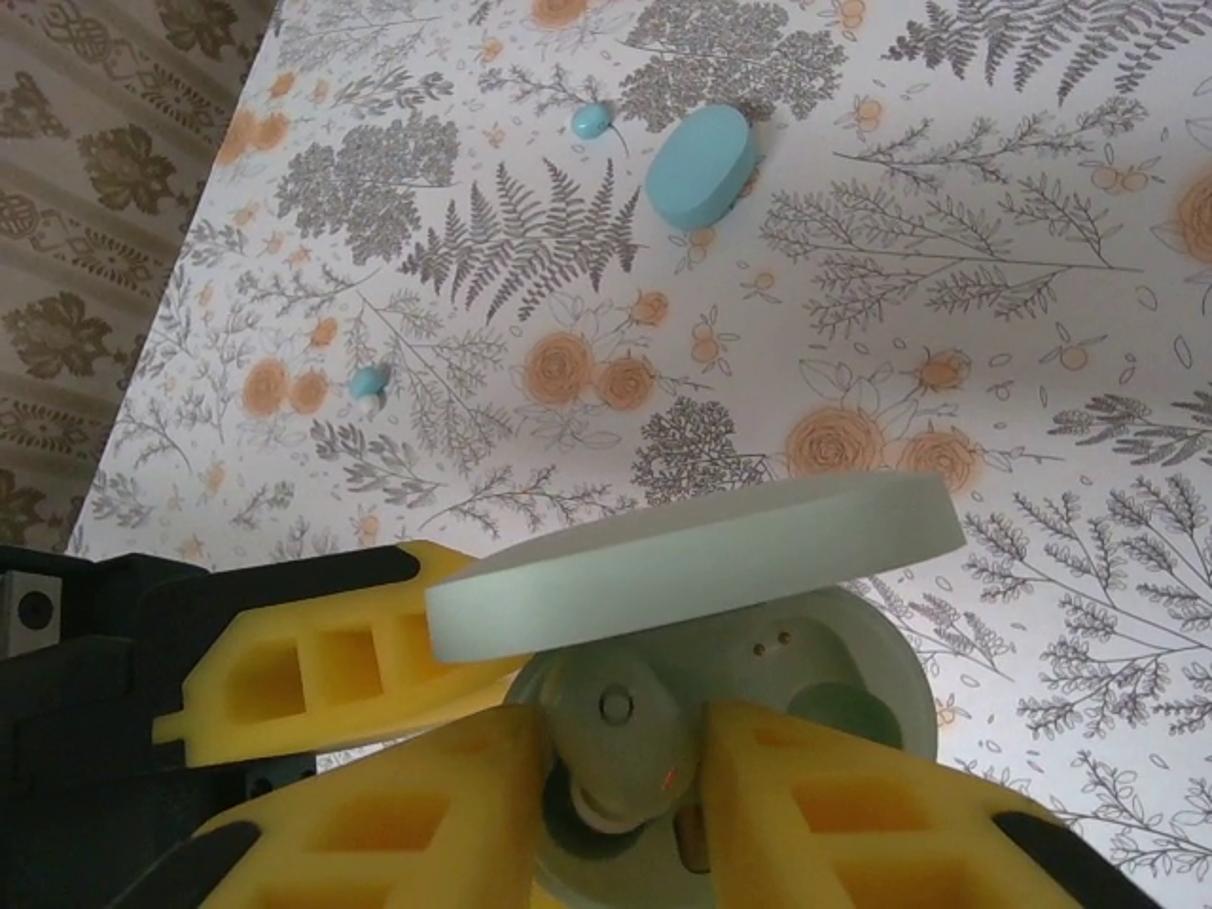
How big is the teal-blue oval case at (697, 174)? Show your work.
Actual span ≈ 5.8 cm
Endpoints: (665, 218), (741, 116)
Apparent span = √((741 - 665)² + (218 - 116)²) = 127 px
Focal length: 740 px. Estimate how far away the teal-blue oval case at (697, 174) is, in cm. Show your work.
Depth = focal length × actual span / apparent span = 740 × 5.8 / 127 = 33.8 cm
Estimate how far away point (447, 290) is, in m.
0.430
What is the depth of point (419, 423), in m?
0.416
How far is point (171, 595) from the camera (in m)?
0.102
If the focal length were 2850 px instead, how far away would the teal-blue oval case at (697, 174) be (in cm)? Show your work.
Depth = focal length × actual span / apparent span = 2850 × 5.8 / 127 = 130.2 cm
